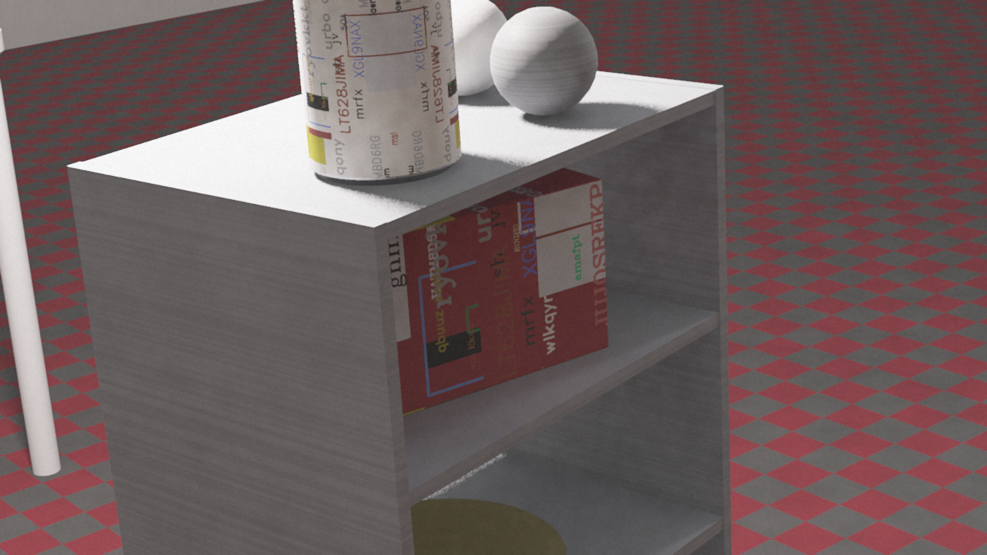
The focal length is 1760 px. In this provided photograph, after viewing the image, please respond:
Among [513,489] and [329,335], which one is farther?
[513,489]

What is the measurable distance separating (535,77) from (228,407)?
0.747 feet

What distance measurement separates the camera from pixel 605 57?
3.504 m

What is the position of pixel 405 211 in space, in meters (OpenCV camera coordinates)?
(-0.039, -0.029, 0.786)

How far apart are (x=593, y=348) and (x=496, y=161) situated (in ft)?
0.501

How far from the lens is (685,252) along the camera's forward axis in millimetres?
1012

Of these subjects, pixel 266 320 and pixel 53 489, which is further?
pixel 53 489

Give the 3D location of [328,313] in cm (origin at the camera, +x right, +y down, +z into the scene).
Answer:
(-7.5, 1.6, 80.1)

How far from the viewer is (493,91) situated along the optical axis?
993mm

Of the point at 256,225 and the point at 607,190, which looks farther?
the point at 607,190

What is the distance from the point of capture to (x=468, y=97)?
98.4cm

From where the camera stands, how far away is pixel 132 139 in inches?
122.42

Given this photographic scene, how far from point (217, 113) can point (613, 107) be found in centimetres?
239.3

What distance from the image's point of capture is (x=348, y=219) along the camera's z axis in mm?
779

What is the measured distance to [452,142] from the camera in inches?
33.03

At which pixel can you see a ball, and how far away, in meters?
(543, 61), 0.900 meters

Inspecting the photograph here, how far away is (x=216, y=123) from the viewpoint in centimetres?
96.2

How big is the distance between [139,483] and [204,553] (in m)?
0.054
